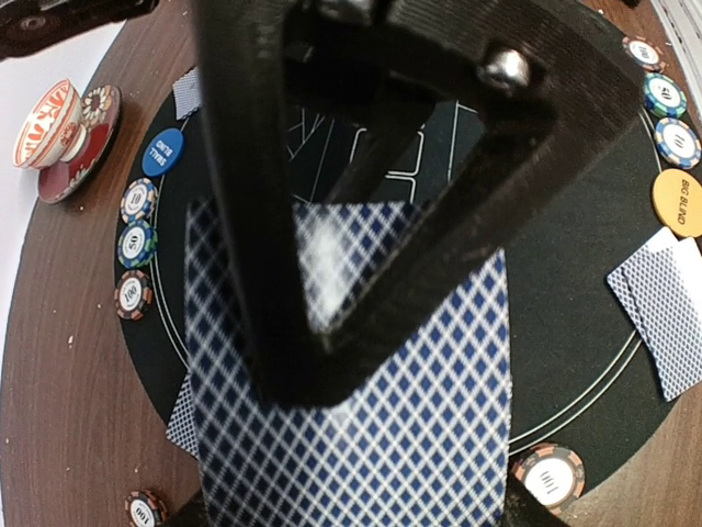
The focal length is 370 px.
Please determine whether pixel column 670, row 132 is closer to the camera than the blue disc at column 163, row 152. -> yes
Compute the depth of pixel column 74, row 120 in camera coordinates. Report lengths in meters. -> 0.289 meters, roughly.
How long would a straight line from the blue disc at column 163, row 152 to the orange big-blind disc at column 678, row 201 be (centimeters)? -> Roughly 39.8 centimeters in a straight line.
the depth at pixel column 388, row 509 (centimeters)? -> About 6.1 centimeters.
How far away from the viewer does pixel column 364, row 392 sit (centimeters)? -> It's roughly 6.4 centimeters from the lens.
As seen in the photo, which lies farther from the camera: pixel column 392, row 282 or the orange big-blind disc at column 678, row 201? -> Looks like the orange big-blind disc at column 678, row 201.
